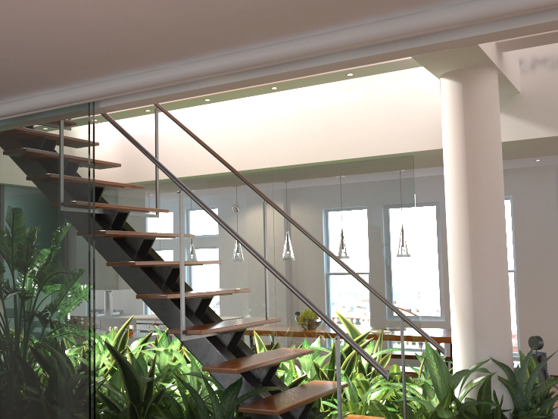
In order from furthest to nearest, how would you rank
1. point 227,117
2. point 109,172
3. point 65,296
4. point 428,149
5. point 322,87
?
1. point 109,172
2. point 227,117
3. point 322,87
4. point 428,149
5. point 65,296

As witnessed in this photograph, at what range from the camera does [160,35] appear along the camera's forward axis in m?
2.51

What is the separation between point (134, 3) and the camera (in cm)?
219

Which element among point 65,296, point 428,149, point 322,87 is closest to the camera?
point 65,296

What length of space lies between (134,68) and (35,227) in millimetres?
1029

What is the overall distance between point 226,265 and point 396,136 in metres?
1.85

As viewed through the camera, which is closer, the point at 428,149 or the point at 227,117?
the point at 428,149

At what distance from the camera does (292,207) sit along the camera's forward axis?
5452 mm

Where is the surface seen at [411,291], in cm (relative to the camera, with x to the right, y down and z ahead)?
(97, 60, 493)

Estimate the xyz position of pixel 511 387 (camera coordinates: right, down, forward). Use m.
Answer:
(1.26, 0.96, 3.67)

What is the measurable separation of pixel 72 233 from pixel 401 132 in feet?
8.53

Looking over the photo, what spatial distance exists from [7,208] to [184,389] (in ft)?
6.29

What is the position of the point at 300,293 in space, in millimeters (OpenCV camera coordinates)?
(93, 357, 2855)

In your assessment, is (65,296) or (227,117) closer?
(65,296)

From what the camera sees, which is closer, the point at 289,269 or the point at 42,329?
the point at 42,329

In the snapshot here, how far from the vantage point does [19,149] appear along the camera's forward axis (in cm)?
345

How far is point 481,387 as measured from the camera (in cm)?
351

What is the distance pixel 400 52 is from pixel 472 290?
5.60 feet

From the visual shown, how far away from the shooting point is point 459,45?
8.16ft

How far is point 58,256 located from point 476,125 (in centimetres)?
237

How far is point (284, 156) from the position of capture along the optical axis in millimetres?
5346

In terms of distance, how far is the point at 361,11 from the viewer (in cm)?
233

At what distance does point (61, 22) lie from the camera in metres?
2.34
